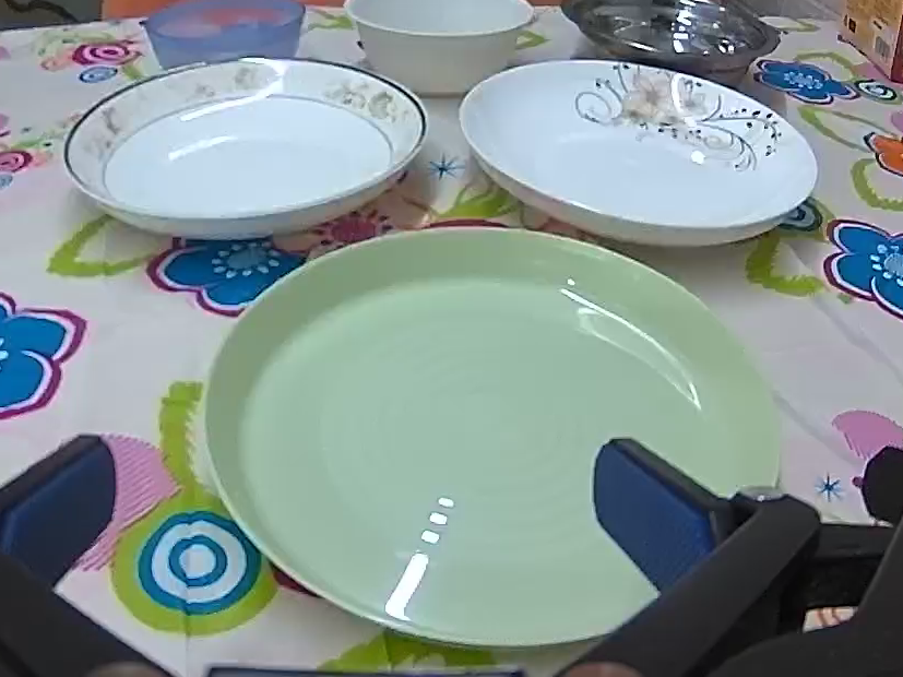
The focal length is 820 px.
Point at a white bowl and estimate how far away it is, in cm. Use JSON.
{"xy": [437, 38], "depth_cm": 43.7}
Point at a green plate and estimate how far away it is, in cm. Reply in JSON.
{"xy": [412, 408], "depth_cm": 26.5}
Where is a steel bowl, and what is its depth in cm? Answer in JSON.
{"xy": [667, 28], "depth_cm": 51.7}
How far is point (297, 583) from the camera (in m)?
0.207
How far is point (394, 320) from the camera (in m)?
0.303
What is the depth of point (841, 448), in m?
0.240
